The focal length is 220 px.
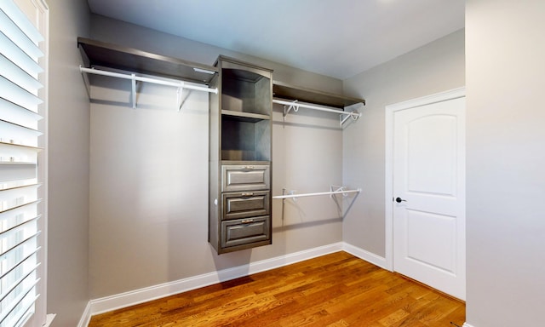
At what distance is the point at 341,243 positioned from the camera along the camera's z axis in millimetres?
3387

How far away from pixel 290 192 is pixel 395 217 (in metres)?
1.33

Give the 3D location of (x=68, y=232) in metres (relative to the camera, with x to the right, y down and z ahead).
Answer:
(-1.31, 0.44, 1.42)

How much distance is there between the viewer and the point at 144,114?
2.09 meters

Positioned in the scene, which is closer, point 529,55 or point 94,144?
point 529,55

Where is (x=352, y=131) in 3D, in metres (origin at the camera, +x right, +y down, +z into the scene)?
(1.19, -0.47, 3.26)

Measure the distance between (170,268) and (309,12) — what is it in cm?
274

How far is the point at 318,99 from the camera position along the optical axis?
2992mm

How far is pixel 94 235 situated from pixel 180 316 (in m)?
1.01

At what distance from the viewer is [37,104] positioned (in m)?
0.92

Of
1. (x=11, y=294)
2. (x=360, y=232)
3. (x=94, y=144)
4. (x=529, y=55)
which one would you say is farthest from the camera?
(x=360, y=232)

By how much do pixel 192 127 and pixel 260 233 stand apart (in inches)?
51.0

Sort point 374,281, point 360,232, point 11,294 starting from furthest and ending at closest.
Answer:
point 360,232 → point 374,281 → point 11,294

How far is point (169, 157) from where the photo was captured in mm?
2205

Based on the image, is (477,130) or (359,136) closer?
(477,130)

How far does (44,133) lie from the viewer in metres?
1.05

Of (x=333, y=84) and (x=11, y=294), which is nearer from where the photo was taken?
(x=11, y=294)

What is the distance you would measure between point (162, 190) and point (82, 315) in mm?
1088

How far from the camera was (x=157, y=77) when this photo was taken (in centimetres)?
215

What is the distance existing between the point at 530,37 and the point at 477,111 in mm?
482

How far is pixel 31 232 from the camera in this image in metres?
0.90

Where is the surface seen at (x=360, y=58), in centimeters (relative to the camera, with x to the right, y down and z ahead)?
(110, -131, 276)

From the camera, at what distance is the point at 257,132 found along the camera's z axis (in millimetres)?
2506
